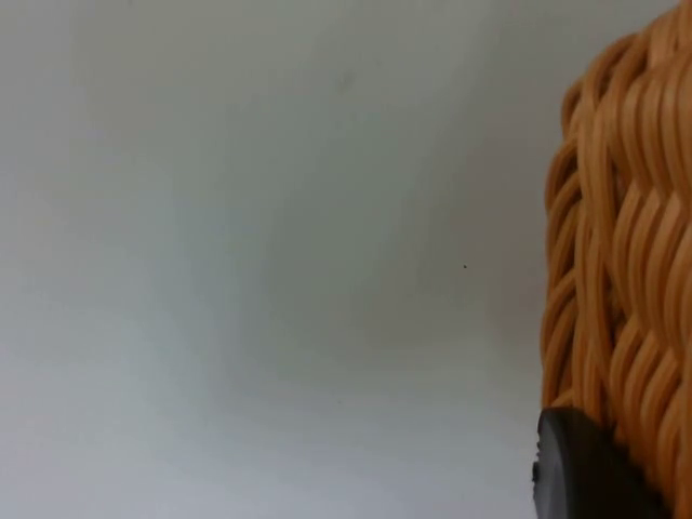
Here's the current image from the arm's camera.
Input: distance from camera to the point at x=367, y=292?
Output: Around 22.5 cm
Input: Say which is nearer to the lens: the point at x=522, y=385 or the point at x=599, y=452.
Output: The point at x=599, y=452
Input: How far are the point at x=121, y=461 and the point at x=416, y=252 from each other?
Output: Around 11.6 cm
